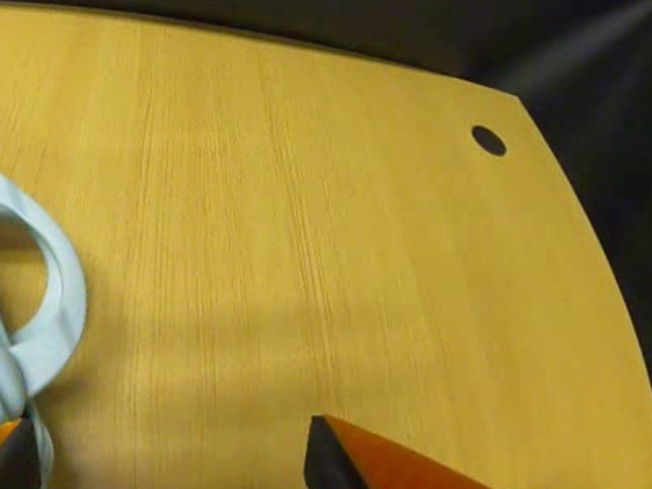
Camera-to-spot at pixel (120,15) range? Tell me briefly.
Roughly 49.9cm.
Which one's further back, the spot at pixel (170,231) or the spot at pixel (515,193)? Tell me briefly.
Probably the spot at pixel (515,193).
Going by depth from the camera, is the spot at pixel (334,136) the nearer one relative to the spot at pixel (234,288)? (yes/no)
No.
